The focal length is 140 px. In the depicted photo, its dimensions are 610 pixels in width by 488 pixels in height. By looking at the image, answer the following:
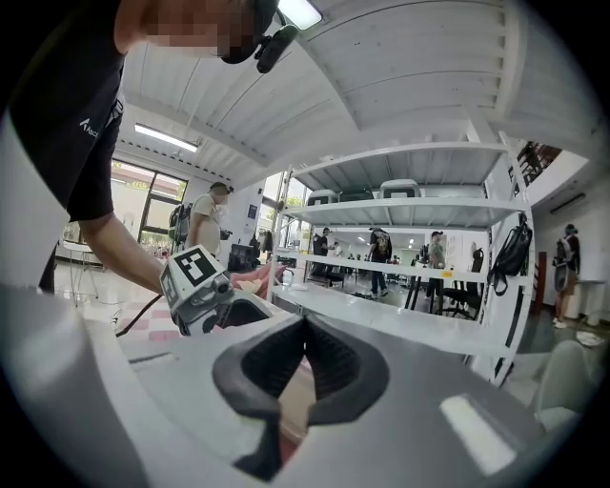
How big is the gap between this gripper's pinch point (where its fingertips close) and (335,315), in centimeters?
98.4

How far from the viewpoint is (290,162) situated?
8.391 feet

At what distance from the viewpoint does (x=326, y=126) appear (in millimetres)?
1853

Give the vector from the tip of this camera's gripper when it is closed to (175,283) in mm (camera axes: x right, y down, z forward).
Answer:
(-174, 3, 50)

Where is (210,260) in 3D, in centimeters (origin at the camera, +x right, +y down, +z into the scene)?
(-16.5, 3.0, 22.1)

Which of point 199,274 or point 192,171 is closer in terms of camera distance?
point 199,274

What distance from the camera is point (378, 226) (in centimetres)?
148.6

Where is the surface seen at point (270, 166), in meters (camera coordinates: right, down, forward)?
(-0.772, -1.674, 2.852)

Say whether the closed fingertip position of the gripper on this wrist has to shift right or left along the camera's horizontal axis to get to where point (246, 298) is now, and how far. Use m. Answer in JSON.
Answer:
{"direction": "left", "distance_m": 0.106}

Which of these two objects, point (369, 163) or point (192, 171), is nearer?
point (369, 163)

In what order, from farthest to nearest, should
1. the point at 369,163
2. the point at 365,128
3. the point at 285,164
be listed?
the point at 285,164
the point at 365,128
the point at 369,163

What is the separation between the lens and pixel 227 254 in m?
4.54

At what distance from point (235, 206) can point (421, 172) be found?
16.176 ft

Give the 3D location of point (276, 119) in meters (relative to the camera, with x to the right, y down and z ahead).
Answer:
(-0.454, -1.947, 1.824)

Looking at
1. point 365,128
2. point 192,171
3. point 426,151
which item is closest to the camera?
point 426,151

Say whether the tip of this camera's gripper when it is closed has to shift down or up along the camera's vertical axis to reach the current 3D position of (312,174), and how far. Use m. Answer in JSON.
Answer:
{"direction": "up", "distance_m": 0.807}

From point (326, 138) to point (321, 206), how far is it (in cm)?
155.5

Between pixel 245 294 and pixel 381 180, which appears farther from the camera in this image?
pixel 381 180

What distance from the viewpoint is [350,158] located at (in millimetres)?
1111

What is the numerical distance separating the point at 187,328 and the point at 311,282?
1945 mm

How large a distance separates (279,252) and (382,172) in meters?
1.30

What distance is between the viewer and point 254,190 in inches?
191.96

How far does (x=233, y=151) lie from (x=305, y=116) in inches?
61.75

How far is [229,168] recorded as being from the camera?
3.40 meters

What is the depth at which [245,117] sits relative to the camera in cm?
177.4

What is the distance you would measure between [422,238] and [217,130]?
805.1cm

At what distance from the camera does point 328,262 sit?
3.593 ft
